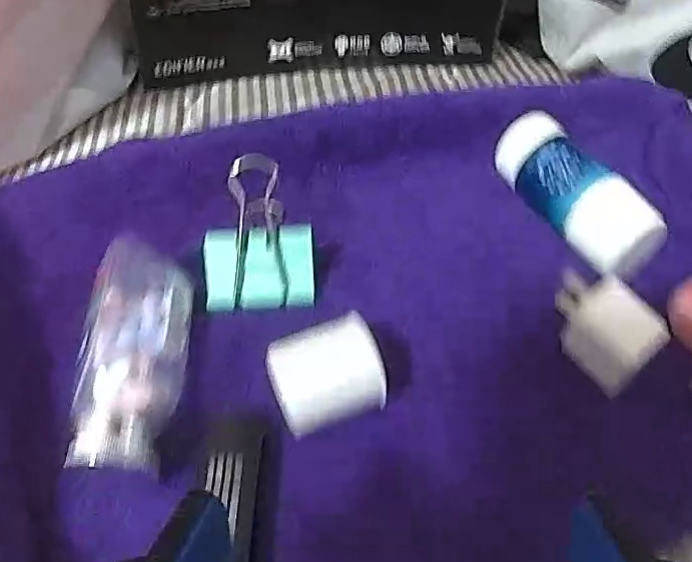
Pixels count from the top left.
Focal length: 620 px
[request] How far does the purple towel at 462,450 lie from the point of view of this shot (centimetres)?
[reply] Roughly 19.8 cm
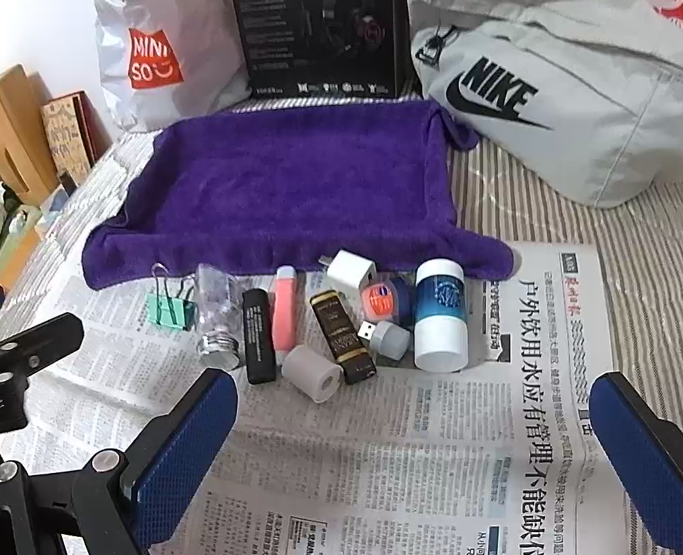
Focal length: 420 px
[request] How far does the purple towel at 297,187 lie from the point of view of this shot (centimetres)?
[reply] Roughly 41.3 cm
